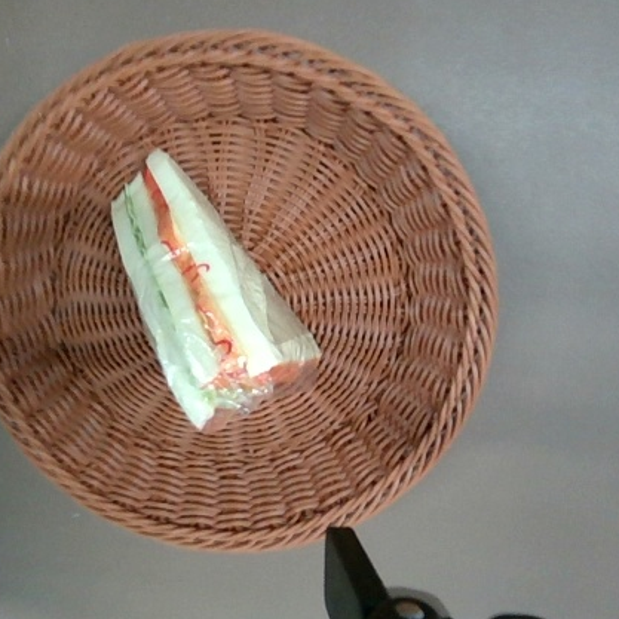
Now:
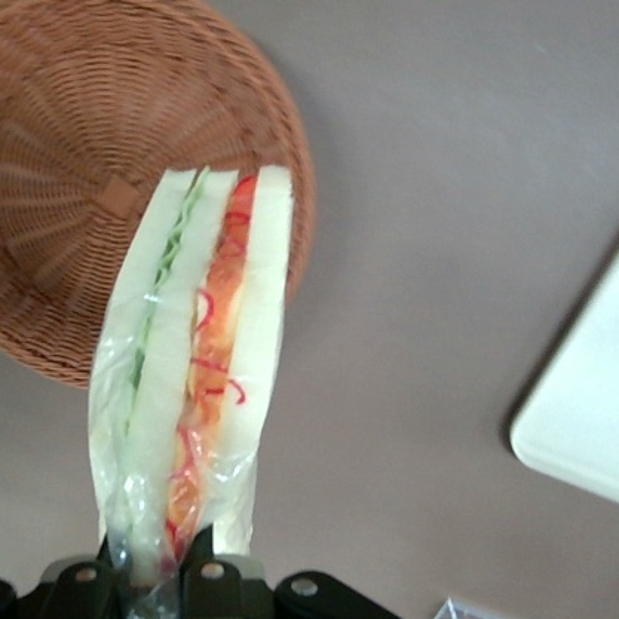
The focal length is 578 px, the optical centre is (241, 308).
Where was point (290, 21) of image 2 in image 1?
[398, 44]
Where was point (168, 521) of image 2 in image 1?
moved
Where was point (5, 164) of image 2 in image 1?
[74, 293]
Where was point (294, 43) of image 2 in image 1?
[408, 70]
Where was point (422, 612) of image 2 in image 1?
out of view
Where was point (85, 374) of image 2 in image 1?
[227, 534]
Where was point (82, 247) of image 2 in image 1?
hidden
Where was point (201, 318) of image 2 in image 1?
moved
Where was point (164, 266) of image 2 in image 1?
moved
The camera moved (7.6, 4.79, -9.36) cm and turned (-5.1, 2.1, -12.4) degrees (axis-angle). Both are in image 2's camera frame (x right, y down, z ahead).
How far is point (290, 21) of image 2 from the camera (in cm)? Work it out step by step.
In image 1: (398, 44)
Lens distortion: small
Without the rotation = (398, 44) rotated by (5.1, -2.1, 12.4) degrees = (442, 23)
Disparity in x = 442 - 290 = 152 px
Pixels from centre = 442 - 241 = 201 px
Depth = (focal length · move right - pixels from centre · move ahead) / disparity = (578 · 7.6 - 201 · (-9.36)) / 152 = (4392.8 - (-1881.36)) / 152 = 6274.16 / 152 = 41.3 cm
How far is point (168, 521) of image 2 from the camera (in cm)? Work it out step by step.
In image 1: it moved, so can't triangulate
Depth ≈ 12.7 cm
